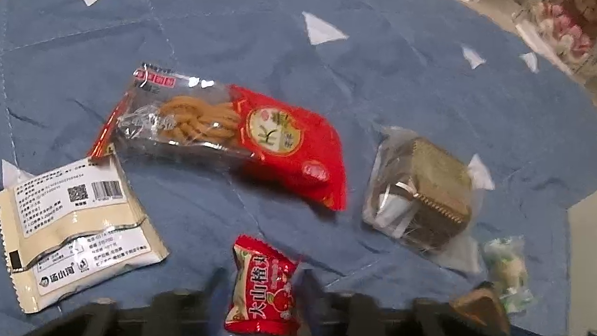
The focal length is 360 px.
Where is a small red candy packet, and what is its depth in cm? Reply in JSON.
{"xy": [262, 292], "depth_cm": 15.5}
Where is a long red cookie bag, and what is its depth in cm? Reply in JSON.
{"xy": [237, 137], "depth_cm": 17.1}
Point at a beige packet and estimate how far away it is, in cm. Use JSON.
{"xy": [74, 228], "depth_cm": 14.1}
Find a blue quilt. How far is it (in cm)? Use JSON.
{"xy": [217, 4], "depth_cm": 23.8}
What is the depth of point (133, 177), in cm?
16.9
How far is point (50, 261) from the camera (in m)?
0.134
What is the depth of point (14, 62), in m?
0.170
